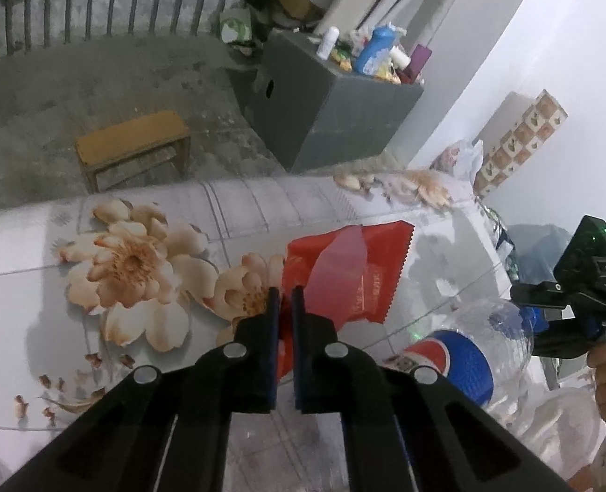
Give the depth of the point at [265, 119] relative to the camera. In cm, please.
That's 96.3cm.
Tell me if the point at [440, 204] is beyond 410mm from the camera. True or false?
false
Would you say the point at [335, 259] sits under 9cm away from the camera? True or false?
false
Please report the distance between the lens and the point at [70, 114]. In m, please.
The camera is 0.746m from the point at [70, 114].
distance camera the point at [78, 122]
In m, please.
Somewhere near 0.745m.
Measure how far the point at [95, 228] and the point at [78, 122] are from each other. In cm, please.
~100.7cm
